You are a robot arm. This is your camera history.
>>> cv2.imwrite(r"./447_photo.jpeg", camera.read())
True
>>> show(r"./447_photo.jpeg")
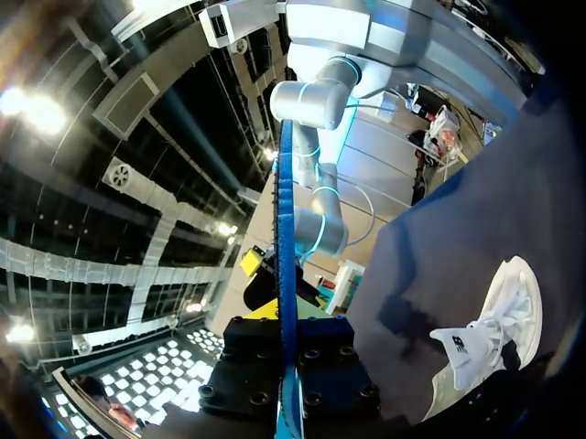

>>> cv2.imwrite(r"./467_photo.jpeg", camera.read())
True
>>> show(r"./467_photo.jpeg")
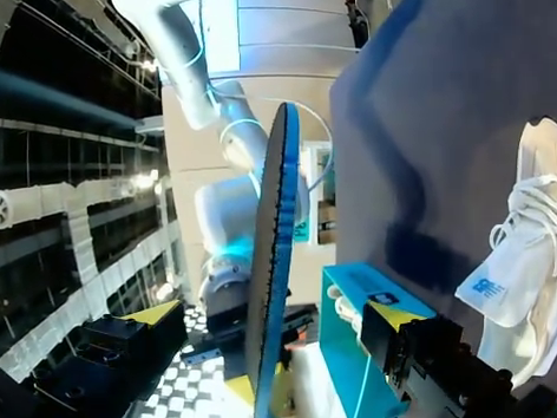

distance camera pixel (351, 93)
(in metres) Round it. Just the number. 0.7
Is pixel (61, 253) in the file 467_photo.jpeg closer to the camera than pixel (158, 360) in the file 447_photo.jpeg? yes
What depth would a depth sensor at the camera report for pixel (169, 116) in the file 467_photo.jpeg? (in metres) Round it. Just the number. 2.0
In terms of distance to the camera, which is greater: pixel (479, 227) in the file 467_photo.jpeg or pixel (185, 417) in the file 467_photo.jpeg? pixel (185, 417) in the file 467_photo.jpeg
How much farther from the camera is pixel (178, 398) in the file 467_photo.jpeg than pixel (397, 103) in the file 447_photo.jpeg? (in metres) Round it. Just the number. 2.9
